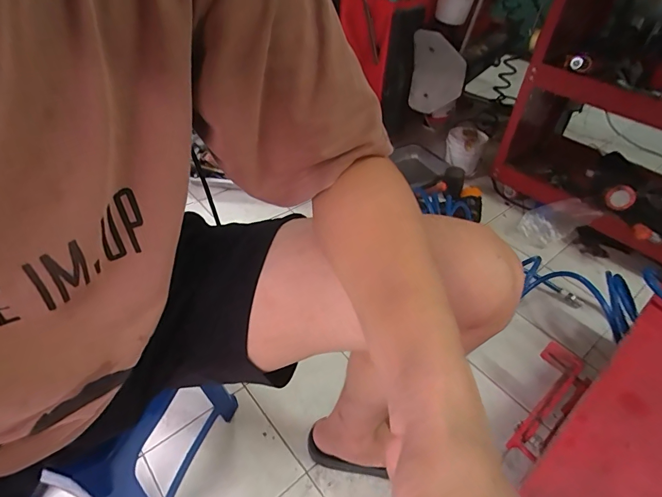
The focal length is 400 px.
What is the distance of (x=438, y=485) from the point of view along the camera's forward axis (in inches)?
5.53

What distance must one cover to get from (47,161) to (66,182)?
17mm

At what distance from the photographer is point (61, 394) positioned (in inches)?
11.35

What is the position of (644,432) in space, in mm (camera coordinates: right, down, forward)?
(449, 264, 575)

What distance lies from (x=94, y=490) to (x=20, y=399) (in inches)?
11.04

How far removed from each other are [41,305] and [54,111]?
0.420 ft

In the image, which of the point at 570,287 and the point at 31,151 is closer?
the point at 31,151

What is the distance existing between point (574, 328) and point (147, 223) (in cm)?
97.4

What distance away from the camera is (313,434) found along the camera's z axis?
689mm

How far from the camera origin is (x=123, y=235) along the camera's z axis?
0.288 m

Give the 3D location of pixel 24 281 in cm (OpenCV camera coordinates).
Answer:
(-18.0, 2.0, 23.6)

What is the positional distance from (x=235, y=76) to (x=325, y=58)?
6.4 cm

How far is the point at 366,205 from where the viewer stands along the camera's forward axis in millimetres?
292

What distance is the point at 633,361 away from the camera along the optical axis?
652 millimetres

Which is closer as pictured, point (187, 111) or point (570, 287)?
point (187, 111)

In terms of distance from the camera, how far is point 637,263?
1.101 meters

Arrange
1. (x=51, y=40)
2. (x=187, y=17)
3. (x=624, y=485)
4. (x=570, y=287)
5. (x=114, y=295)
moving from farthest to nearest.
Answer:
(x=570, y=287) > (x=624, y=485) > (x=114, y=295) > (x=187, y=17) > (x=51, y=40)

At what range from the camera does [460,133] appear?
129.6 centimetres

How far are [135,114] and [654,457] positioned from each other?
748 millimetres

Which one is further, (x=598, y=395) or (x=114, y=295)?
(x=598, y=395)

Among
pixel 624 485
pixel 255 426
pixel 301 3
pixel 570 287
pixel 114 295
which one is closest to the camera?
pixel 301 3

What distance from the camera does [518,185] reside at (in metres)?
1.260

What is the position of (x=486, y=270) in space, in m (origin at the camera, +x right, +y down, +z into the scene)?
(0.122, 0.018, 0.315)
